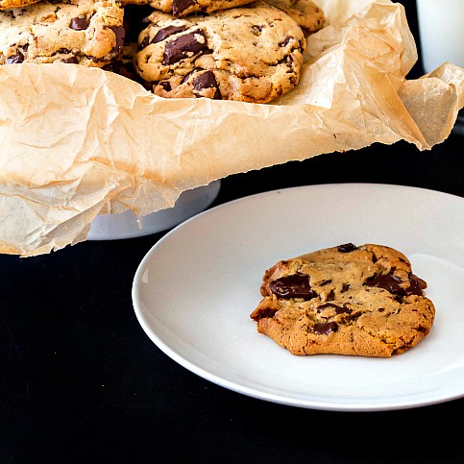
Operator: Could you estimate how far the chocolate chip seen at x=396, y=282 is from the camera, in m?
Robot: about 0.601 m
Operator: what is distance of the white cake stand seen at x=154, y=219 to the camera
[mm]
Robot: about 674 mm
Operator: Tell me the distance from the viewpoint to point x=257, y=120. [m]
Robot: about 0.625 m
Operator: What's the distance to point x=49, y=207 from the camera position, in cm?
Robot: about 61.4 cm
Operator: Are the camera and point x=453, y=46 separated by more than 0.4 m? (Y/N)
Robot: Y
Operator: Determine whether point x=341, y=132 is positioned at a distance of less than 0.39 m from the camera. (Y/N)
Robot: N
